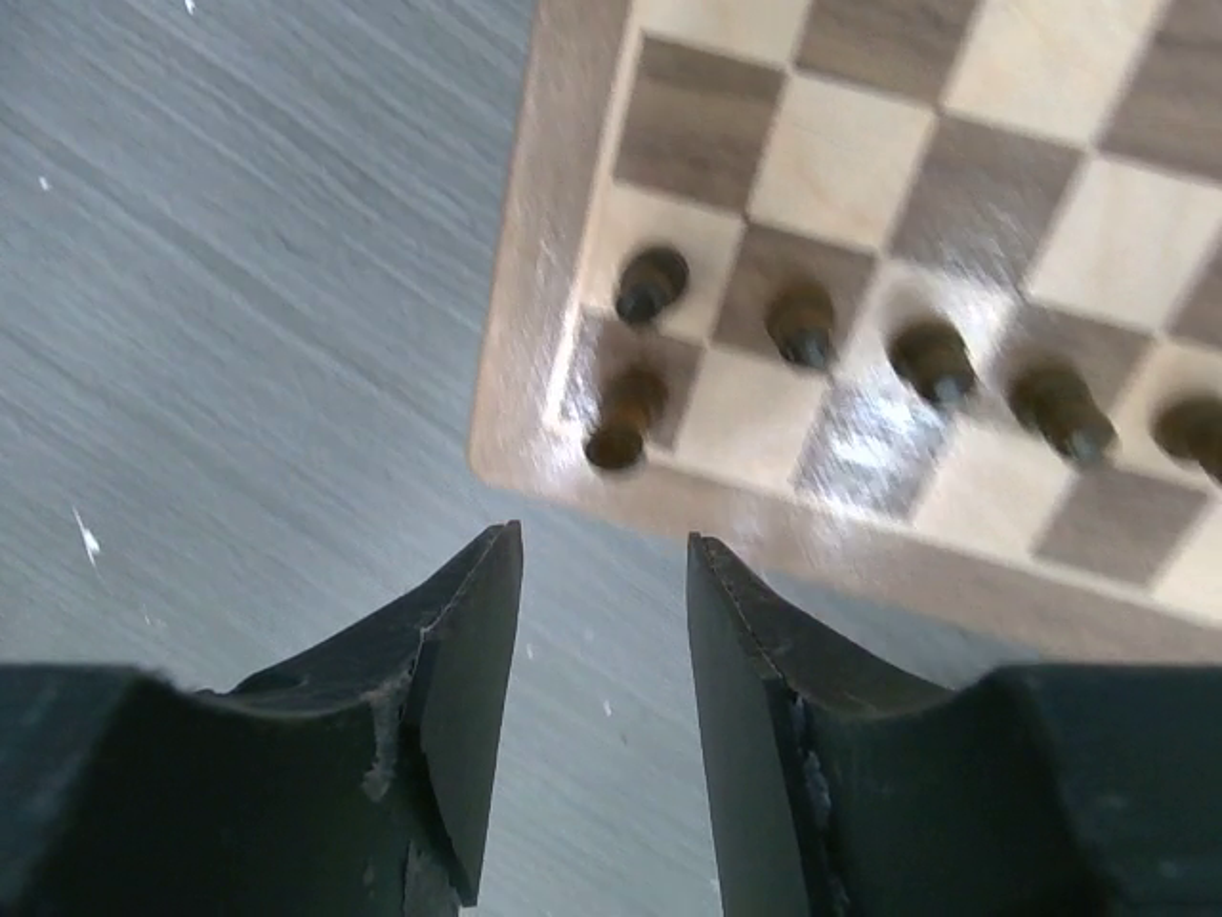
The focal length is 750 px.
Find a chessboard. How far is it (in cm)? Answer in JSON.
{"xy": [990, 170], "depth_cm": 15.0}
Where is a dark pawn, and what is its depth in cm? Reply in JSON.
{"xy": [1054, 405], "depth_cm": 15.3}
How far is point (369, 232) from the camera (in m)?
0.203
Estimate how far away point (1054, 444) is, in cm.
14.9
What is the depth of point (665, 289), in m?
0.149
